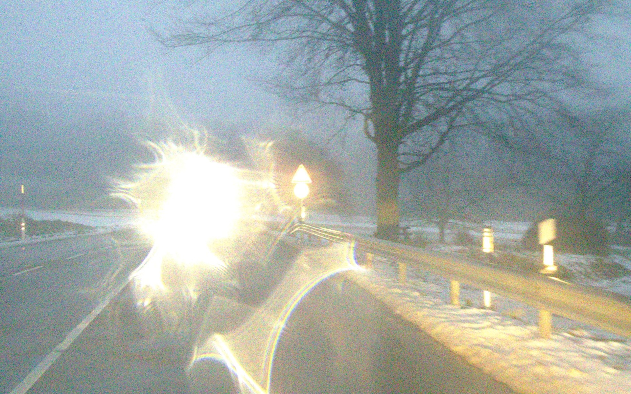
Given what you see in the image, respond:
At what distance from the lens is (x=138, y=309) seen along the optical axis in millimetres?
15027

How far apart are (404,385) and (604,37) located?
18724mm

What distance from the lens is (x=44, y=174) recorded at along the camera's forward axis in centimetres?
4460

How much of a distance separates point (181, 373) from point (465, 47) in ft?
64.3

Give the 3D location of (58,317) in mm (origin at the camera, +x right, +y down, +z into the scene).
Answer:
(-3222, 1558, 14217)

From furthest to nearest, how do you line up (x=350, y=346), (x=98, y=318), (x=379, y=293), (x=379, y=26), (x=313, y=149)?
1. (x=313, y=149)
2. (x=379, y=26)
3. (x=379, y=293)
4. (x=98, y=318)
5. (x=350, y=346)

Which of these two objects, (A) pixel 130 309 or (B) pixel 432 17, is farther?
(B) pixel 432 17

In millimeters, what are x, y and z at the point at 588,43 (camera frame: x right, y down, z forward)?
(7067, -3823, 28944)

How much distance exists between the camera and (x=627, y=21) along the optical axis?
2585 centimetres

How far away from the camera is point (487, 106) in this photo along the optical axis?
2738 cm

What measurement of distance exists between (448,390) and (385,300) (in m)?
7.39

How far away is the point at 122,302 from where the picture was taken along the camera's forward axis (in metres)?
15.7

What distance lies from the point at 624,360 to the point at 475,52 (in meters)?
19.5

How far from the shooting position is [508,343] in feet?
34.5

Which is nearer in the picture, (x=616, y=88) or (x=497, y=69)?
(x=497, y=69)

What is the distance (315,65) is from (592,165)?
1564 centimetres

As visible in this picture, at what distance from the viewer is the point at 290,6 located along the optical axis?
27.4 m

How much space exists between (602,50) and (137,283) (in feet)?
50.5

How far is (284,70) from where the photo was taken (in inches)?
1083

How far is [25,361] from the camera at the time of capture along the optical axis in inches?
411

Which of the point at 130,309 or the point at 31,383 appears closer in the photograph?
the point at 31,383

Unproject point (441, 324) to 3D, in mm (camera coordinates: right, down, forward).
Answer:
(1430, 1458, 12550)

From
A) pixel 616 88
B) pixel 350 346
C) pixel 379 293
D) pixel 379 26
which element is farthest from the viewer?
pixel 616 88
